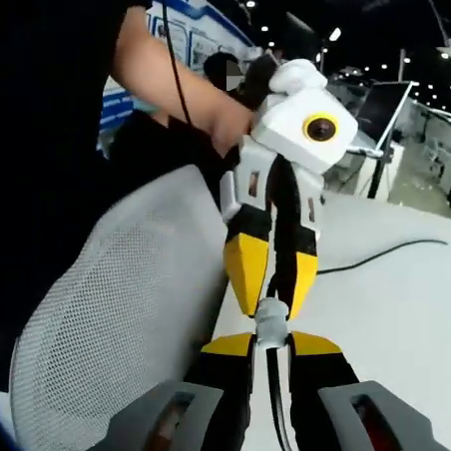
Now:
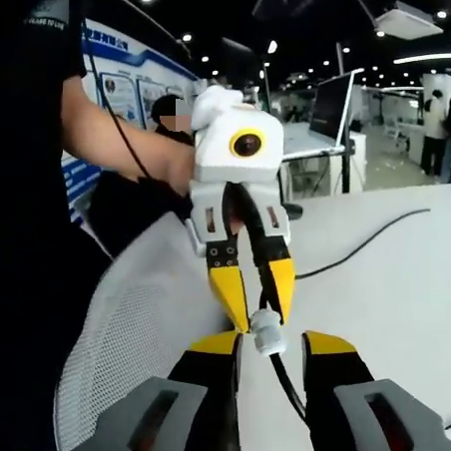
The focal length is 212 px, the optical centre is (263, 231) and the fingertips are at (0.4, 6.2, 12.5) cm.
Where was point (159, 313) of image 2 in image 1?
[153, 264]
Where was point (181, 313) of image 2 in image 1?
[175, 270]
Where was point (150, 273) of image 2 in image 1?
[155, 221]
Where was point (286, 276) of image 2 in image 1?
[308, 273]
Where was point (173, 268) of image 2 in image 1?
[179, 222]
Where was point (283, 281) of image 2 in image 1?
[304, 277]
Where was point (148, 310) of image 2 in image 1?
[142, 258]
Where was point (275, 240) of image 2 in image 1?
[308, 233]
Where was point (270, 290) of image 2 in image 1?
[283, 280]
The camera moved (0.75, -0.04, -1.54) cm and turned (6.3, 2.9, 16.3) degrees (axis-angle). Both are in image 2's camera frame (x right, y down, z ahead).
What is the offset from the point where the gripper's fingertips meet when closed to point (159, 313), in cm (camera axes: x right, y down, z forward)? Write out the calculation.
Match in image 1: (153, 264)
Lens distortion: too large to triangulate
Depth by eye ≈ 23.6 cm
Right of the camera ≈ -13.6 cm
Down from the camera ≈ 10.8 cm
From the fingertips = (right, down, depth) - fingertips = (-13.6, 10.8, 23.6) - (0.4, 6.2, 12.5) = (-14.0, 4.6, 11.1) cm
Would the fingertips close on that exact spot? no
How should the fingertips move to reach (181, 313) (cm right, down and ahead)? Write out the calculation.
Match in image 1: (175, 270)
Lens distortion: too large to triangulate
Depth by eye ≈ 26.5 cm
Right of the camera ≈ -11.6 cm
Down from the camera ≈ 11.6 cm
From the fingertips = (right, down, depth) - fingertips = (-11.6, 11.6, 26.5) - (0.4, 6.2, 12.5) = (-12.0, 5.4, 14.0) cm
Would the fingertips close on that exact spot? no
